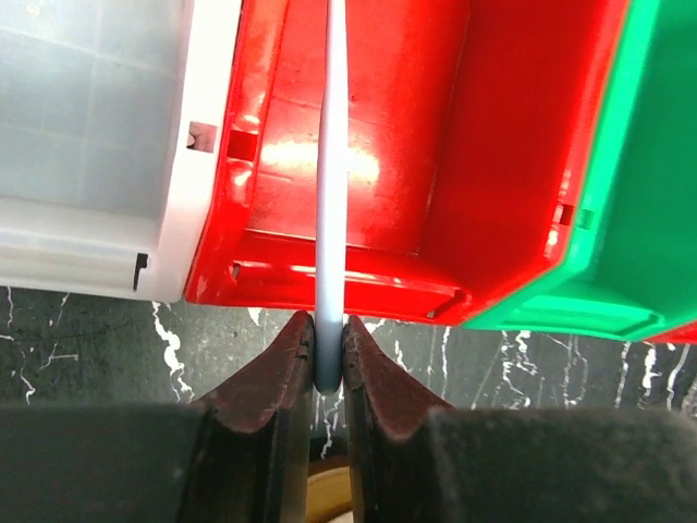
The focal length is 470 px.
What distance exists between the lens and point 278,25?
115 millimetres

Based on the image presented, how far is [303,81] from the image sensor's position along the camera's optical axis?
0.636ft

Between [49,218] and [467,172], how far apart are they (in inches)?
6.30

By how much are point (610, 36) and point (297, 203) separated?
4.98 inches

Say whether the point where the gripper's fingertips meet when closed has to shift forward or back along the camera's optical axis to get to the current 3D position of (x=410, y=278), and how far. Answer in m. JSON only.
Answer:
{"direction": "forward", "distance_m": 0.038}

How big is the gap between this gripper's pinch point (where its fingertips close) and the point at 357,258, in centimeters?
5.4

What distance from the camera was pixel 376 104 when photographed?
208mm

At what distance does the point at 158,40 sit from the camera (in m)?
0.172

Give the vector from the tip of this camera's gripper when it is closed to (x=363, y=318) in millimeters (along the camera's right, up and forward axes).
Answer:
(14, -9, 81)

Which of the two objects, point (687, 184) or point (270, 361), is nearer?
point (270, 361)

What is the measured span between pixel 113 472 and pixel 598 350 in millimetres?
322

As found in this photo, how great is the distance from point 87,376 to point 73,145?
0.092 meters

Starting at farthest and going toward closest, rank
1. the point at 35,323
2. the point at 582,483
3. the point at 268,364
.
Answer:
the point at 35,323
the point at 268,364
the point at 582,483

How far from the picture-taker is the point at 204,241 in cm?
12.8

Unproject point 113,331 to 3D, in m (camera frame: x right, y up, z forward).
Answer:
(-0.096, -0.029, 0.188)

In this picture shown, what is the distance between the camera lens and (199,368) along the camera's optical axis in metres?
0.205

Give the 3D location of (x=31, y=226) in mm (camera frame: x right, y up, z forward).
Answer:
(-97, 11, 139)

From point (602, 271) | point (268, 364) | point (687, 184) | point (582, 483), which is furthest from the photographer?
point (602, 271)

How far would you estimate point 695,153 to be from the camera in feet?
0.770

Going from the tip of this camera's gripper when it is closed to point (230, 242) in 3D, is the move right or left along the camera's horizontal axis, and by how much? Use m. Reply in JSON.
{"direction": "left", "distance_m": 0.026}

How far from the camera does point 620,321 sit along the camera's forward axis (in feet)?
0.795

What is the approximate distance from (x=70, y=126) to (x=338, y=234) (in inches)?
4.40

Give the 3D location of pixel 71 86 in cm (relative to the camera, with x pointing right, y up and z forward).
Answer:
(-10.0, 6.3, 16.5)

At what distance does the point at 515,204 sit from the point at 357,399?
0.120 m

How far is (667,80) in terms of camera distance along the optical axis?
0.822ft

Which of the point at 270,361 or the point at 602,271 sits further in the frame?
the point at 602,271
